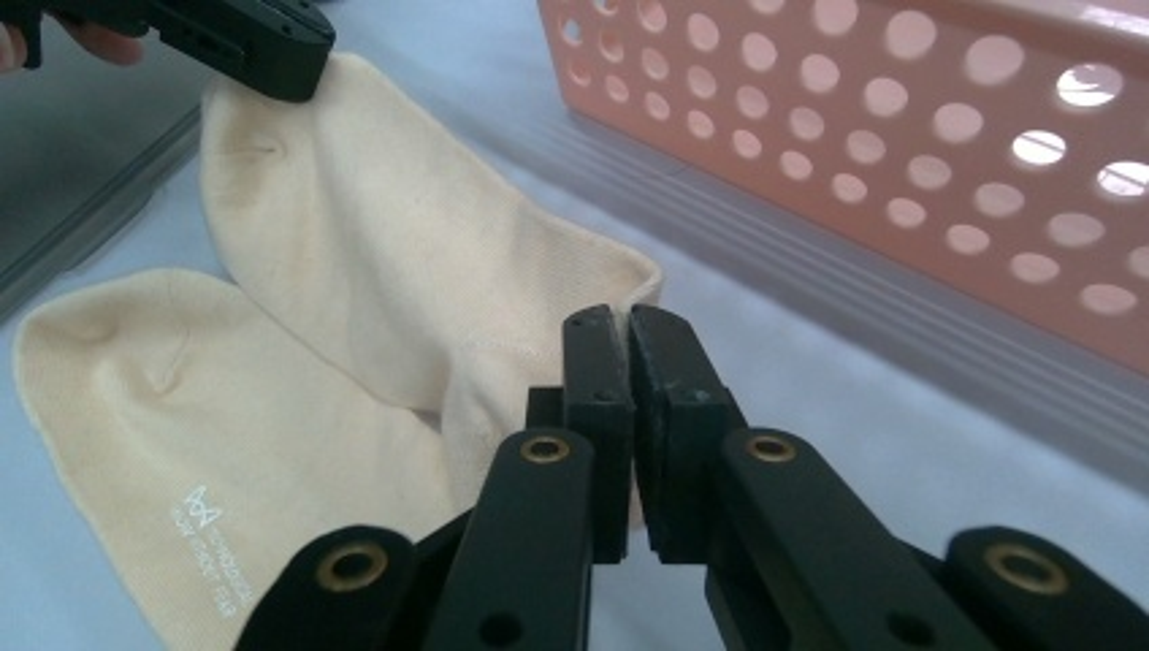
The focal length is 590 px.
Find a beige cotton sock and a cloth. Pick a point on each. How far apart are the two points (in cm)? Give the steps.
Beige cotton sock: pixel (386, 245), depth ≈ 16.4 cm
Cloth: pixel (277, 408), depth ≈ 17.3 cm
Offset across the image ≈ 5.8 cm
Depth offset = 17.3 − 16.4 = 0.9 cm
Total distance = √(offset across the image² + depth offset²) = √(5.8² + 0.9²) = 5.9 cm
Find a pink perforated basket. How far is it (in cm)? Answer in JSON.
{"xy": [930, 123], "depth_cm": 12.3}
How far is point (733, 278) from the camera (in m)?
0.17
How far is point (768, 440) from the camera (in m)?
0.07
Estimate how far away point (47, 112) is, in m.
0.25
